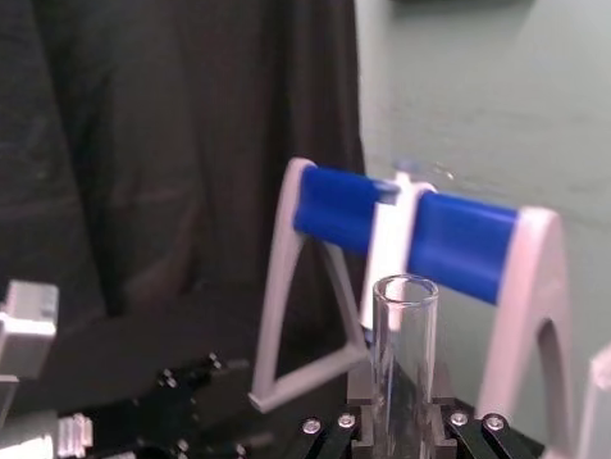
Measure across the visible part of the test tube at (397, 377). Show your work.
Real size ~ 1.6 cm
Opposite edges: (374, 376), (432, 379)
Apparent size = sqrt((432 - 374)**2 + (379 - 376)**2) = 58 px
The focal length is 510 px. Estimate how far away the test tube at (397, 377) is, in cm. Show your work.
Distance = focal length * real size / apparent size = 510 * 1.6 / 58 = 14.1 cm
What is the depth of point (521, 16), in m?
0.723
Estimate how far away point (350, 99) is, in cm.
94.0
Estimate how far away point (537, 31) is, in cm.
71.4
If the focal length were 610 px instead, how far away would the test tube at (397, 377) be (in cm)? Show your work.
Distance = focal length * real size / apparent size = 610 * 1.6 / 58 = 16.8 cm
